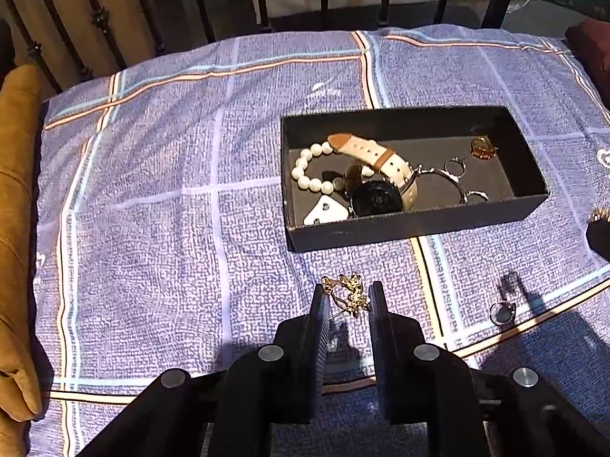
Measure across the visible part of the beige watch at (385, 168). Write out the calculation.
True size ≈ 6.7 cm
Edges: (342, 132), (416, 195)
Size in pixels = √((416 - 342)² + (195 - 132)²) = 97 px
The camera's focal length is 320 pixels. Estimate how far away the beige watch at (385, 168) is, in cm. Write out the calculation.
Depth = focal length · true size / size in pixels = 320 · 6.7 / 97 = 22.1 cm
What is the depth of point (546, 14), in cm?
153.1
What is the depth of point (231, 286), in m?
0.215
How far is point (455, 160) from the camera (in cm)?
28.0
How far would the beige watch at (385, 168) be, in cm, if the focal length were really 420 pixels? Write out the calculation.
Depth = focal length · true size / size in pixels = 420 · 6.7 / 97 = 29.0 cm
